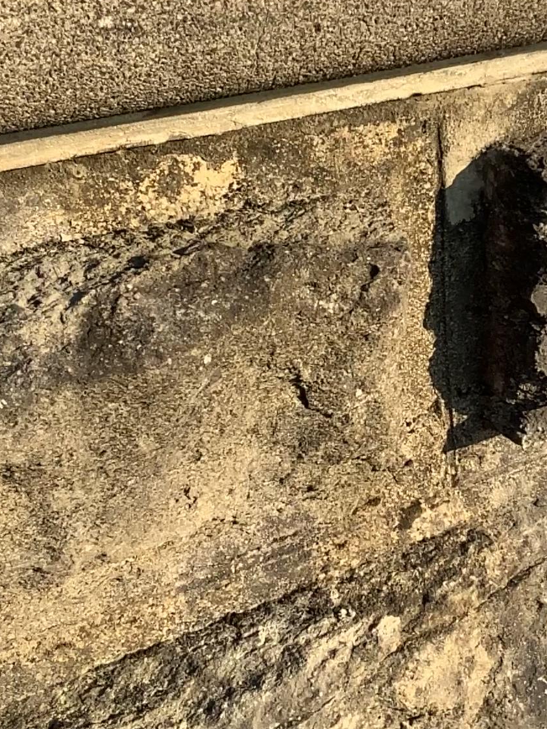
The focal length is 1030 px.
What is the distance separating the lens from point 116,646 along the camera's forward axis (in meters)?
1.01

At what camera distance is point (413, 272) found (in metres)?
0.96

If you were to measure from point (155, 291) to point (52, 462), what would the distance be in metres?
0.14

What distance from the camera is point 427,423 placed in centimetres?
107

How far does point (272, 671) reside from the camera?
1019 mm

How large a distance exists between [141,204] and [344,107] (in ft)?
0.66

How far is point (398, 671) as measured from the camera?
1067mm

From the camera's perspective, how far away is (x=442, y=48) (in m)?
0.81

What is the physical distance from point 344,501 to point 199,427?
0.91 ft

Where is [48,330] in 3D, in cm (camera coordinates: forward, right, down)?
(73, -16, -2)

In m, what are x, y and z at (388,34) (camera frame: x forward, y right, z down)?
(0.76, 0.09, -0.25)

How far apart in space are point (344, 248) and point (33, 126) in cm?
26

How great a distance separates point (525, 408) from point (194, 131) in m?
0.45

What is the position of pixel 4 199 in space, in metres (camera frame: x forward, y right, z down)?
(0.81, -0.21, -0.13)

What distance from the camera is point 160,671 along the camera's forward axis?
3.29 feet

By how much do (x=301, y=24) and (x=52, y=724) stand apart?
2.13 ft

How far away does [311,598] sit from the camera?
107cm

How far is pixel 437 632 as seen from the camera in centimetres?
109
